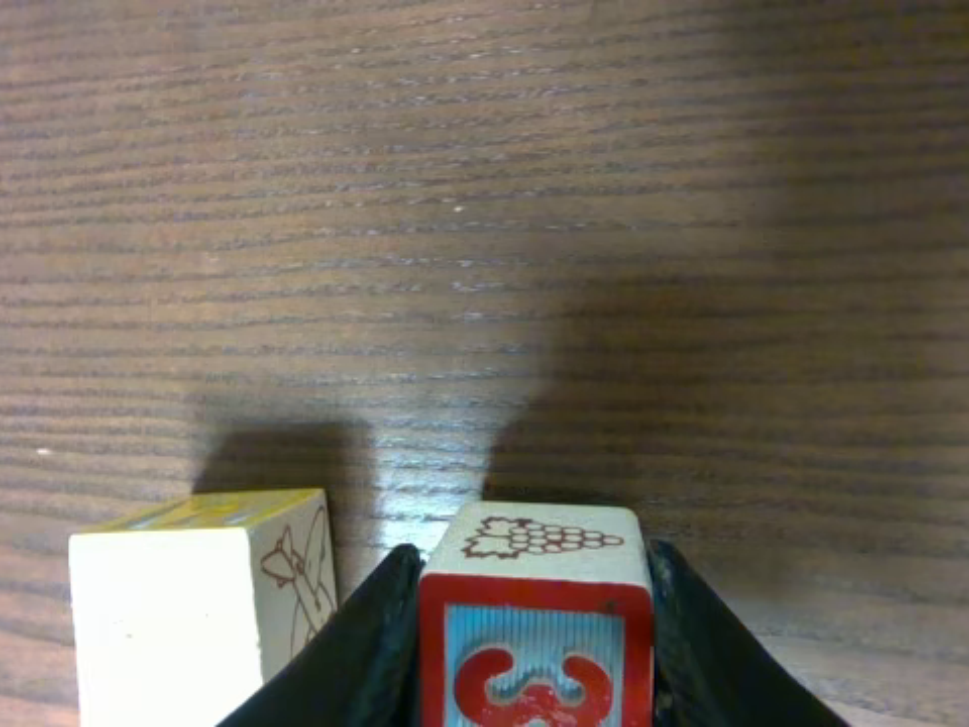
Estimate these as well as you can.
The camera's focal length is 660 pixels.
[request] Which is horizontally closer to the image's left edge, the pale block @ (202, 582) or the animal block @ (535, 576)?
A: the animal block
B: the pale block
[reply] B
[request] If the pale block @ (202, 582) and the animal block @ (535, 576) were swept rightward together in the camera's view, which of the animal block @ (535, 576) or the pale block @ (202, 582) would be at the back, liable to be bumped from behind?
A: the pale block
B: the animal block
[reply] A
